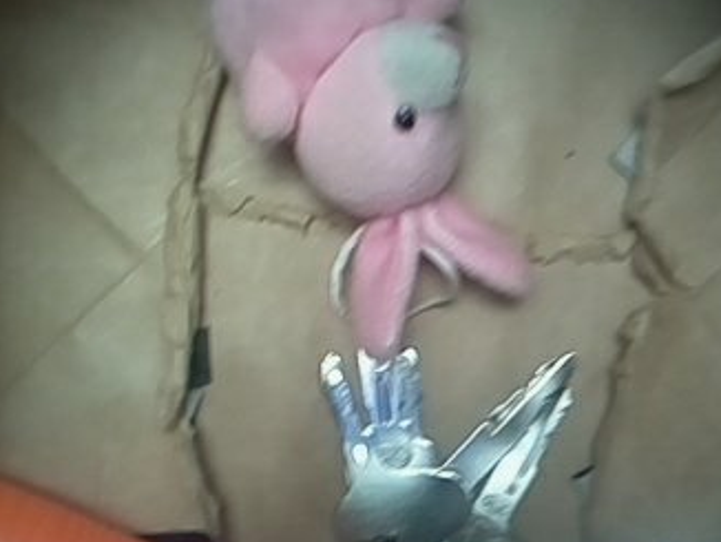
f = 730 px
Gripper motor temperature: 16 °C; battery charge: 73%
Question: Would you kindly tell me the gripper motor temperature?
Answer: The gripper motor temperature is 16 °C.

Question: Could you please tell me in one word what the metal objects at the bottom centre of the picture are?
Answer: Keys

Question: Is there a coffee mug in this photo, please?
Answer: No, there is no coffee mug in view.

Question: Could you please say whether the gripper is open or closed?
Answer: I'm afraid the gripper's fingers can't be made out clearly enough in this photo to tell whether it is open or closed.

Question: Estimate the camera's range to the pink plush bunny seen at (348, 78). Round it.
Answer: 14 centimeters

